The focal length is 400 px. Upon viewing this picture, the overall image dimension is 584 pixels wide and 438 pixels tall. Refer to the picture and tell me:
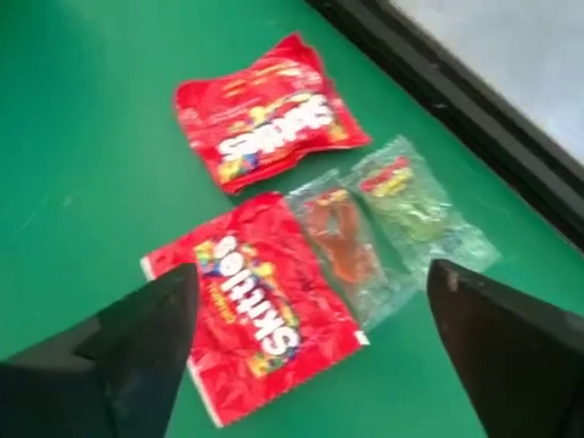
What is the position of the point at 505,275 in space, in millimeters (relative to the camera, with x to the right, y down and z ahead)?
(98, 26, 185)

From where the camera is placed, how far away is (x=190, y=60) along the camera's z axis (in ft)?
0.687

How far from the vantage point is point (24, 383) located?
0.043 metres

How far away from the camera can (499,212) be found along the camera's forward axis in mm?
191

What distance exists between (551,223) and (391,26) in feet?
0.404

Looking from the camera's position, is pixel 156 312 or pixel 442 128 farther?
pixel 442 128

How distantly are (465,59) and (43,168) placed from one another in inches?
8.55

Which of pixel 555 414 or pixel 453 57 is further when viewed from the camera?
pixel 453 57

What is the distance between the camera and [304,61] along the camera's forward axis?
0.195 meters

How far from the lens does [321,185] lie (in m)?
0.185

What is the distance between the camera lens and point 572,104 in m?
0.203

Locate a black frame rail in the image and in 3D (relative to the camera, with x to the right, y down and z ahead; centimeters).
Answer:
[470,116], at (8.3, -4.8, 18.9)

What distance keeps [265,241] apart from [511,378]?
11.9cm

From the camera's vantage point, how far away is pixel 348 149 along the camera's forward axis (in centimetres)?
19.6

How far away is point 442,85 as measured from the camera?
0.192 meters

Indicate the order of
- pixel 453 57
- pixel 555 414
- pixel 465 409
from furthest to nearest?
pixel 453 57
pixel 465 409
pixel 555 414

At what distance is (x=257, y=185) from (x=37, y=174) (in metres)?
0.113

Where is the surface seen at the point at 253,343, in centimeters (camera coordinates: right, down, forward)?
(-1.7, 5.4, 17.0)
